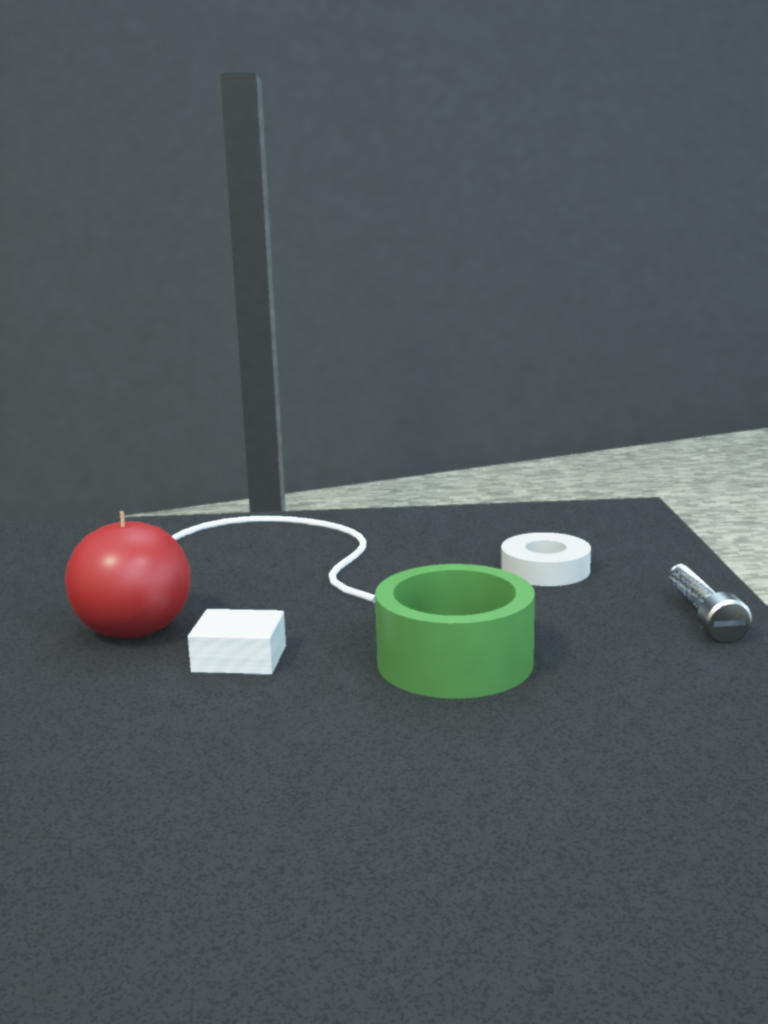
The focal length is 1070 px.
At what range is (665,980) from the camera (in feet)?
1.34

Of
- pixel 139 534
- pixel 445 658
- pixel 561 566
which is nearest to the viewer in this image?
pixel 445 658

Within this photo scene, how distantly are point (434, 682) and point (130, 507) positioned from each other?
115.14 inches

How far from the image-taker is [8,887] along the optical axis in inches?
18.59

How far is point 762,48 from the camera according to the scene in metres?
3.85

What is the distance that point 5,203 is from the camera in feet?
10.02

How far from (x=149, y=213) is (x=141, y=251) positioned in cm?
11.4

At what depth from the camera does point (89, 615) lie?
2.288 ft

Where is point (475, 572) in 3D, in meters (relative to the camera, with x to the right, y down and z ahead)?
(0.059, 0.039, 0.696)

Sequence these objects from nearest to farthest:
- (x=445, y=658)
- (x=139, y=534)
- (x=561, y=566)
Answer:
(x=445, y=658) < (x=139, y=534) < (x=561, y=566)

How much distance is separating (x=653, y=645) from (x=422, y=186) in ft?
9.98

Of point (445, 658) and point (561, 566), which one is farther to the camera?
point (561, 566)

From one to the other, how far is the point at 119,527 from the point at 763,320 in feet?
12.86

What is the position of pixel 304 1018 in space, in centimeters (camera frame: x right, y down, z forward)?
(-2.9, 18.6, 39.4)

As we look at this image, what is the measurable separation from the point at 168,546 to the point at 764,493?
3.09m

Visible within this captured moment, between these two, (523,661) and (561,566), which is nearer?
(523,661)

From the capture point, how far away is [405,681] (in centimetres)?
64.0

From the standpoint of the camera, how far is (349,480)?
12.122 ft

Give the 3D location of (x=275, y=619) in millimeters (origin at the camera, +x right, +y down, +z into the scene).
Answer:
(-69, 69, 684)

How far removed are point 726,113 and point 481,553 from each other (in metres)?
3.54

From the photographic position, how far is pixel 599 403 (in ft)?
13.12

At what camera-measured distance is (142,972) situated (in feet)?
1.38

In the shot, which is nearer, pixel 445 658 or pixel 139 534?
pixel 445 658
